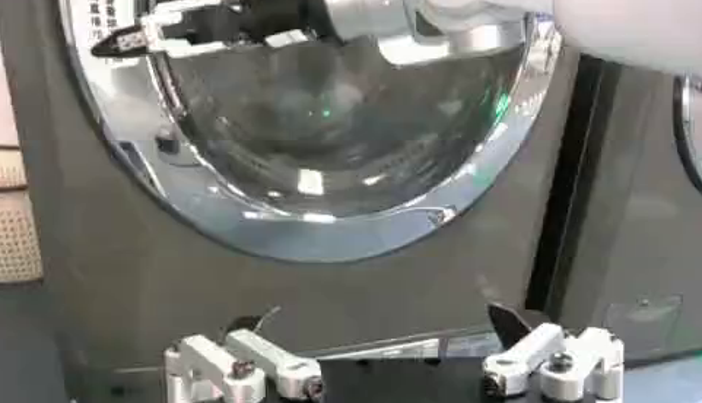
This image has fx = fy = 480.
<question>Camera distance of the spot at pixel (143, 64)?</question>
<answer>That's 0.470 m.</answer>
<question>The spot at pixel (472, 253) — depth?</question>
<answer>0.708 m.</answer>
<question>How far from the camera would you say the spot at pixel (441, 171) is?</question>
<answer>That's 0.627 m.</answer>
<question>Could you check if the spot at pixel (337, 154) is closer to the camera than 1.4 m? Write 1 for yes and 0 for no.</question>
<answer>1</answer>
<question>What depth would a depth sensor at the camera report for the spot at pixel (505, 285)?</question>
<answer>The camera is 0.751 m from the spot at pixel (505, 285).</answer>
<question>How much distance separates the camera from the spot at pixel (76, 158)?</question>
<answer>0.501 m or so.</answer>
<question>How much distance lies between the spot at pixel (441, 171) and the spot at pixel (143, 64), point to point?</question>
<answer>Around 0.366 m.</answer>
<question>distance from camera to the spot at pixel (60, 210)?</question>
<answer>Looks like 0.517 m.</answer>
